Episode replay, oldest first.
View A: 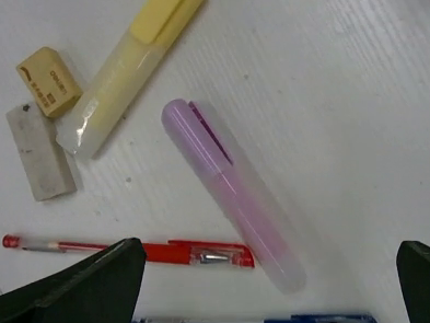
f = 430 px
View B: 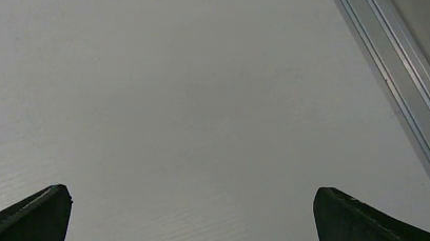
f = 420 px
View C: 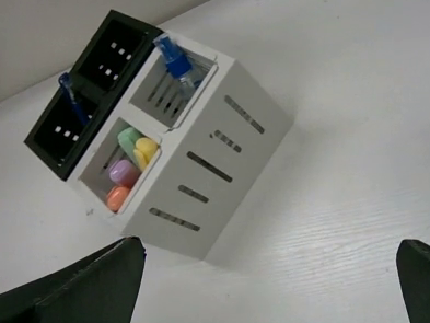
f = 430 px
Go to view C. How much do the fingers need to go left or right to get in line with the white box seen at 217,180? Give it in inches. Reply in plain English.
With respect to the gripper tips, the lateral displacement of the white box seen at 217,180 is 2.1 inches to the left.
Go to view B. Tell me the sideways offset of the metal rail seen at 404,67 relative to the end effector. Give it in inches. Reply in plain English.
With respect to the gripper tips, the lateral displacement of the metal rail seen at 404,67 is 8.3 inches to the right.
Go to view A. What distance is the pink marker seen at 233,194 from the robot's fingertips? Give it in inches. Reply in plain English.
From the end effector fingertips to the pink marker seen at 233,194 it is 3.7 inches.
